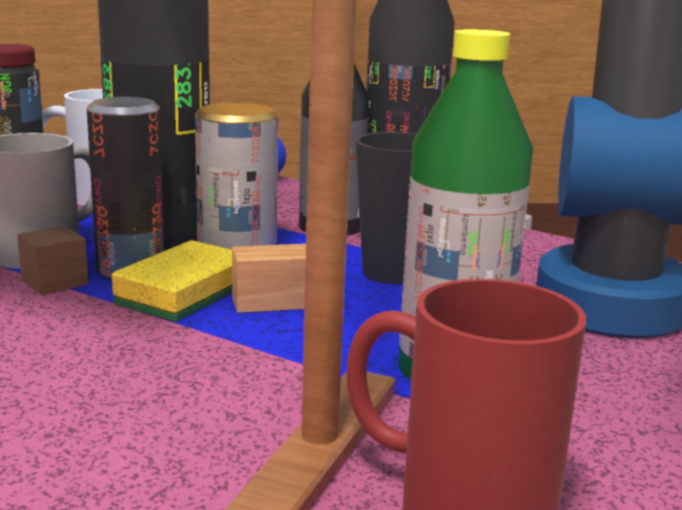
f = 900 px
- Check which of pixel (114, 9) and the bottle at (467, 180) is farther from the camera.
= pixel (114, 9)
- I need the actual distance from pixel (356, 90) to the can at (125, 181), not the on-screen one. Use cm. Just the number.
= 22.8
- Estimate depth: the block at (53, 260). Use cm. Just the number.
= 65.0
